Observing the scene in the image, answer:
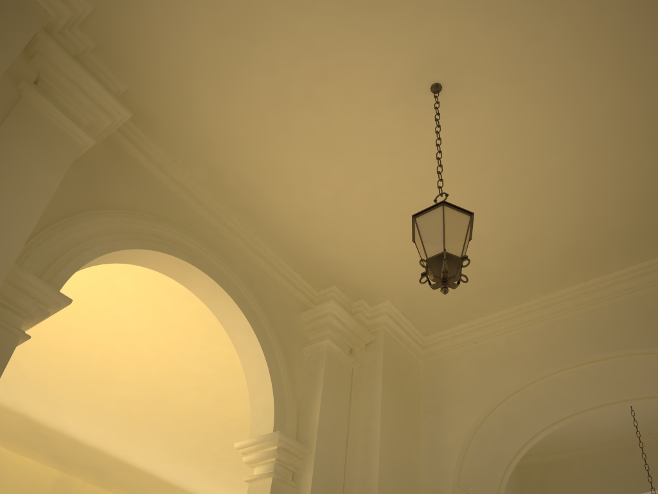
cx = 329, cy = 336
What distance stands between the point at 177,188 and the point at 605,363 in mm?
5470

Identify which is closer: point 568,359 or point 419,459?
point 568,359

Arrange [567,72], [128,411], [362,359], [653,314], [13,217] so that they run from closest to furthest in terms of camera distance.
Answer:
[13,217] → [567,72] → [653,314] → [362,359] → [128,411]

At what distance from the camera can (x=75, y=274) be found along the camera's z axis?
26.6 ft

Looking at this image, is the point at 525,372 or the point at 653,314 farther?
the point at 525,372

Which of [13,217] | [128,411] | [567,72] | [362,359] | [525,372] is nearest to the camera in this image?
[13,217]

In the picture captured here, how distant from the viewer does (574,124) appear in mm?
5453

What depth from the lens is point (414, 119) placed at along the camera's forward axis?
556 cm

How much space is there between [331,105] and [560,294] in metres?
3.88

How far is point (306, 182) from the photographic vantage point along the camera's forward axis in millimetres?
6303

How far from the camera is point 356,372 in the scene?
748 centimetres

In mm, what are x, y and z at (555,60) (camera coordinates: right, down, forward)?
(2005, -2441, 4981)

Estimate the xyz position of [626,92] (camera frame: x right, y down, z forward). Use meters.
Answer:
(2.72, -2.24, 5.15)

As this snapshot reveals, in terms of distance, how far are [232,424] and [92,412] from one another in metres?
2.93

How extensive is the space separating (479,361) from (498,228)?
2.02m

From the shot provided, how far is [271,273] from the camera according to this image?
723 centimetres

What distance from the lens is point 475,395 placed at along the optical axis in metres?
7.55

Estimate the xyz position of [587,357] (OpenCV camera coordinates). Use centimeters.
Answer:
(314, 26, 684)

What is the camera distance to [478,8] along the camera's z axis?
4.69 meters

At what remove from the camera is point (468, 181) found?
6094 mm

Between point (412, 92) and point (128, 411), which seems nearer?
point (412, 92)

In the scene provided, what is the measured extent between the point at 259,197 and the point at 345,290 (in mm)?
1851

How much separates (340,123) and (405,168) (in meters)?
0.87
